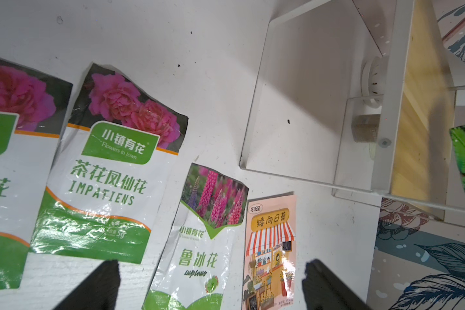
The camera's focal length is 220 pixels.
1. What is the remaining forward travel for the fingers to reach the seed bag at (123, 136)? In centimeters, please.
11.6 centimeters
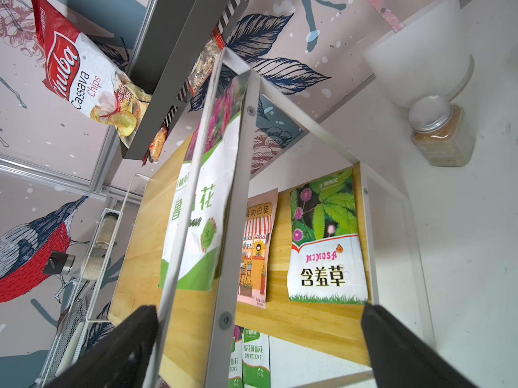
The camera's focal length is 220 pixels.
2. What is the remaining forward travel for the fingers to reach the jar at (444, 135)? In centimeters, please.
21.2 centimeters
